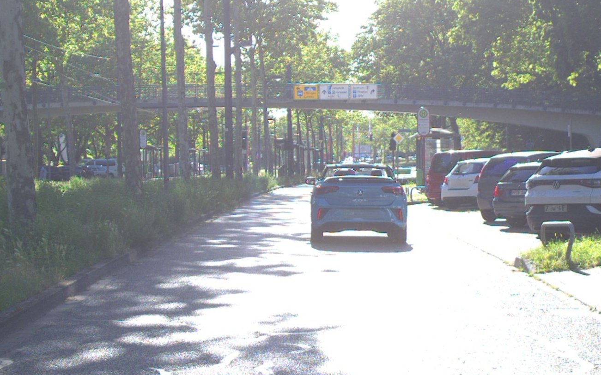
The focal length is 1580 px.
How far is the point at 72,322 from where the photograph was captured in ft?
48.3

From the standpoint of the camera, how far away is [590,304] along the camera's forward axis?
16903mm

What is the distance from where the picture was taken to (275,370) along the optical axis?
11430mm

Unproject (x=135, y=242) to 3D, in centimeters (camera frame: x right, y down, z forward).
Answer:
(-245, 81, 2345)

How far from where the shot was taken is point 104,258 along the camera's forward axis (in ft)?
65.8

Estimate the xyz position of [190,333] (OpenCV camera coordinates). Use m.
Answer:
(-0.96, 1.26, 13.83)

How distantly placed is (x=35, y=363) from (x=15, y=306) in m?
2.64

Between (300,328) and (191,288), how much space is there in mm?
4329

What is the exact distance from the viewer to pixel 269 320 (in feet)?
48.9

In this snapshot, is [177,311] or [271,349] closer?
[271,349]

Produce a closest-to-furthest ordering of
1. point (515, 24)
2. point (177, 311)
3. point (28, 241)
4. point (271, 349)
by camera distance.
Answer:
point (271, 349) < point (177, 311) < point (28, 241) < point (515, 24)

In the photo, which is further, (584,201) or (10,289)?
(584,201)

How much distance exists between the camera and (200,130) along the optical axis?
46449 mm

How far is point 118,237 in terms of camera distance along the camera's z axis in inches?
841

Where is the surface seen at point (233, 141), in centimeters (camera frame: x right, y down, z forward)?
(-247, -168, 5861)

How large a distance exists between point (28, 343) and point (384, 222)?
15452mm

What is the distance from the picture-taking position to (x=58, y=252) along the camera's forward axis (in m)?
18.4

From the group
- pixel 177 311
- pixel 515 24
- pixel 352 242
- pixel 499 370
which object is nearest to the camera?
pixel 499 370

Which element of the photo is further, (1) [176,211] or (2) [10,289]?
(1) [176,211]

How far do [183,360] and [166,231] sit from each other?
13.1 metres

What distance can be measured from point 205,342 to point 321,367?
1.78 metres

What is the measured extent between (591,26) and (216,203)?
14.9 metres

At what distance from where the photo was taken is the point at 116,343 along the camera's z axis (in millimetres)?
12929
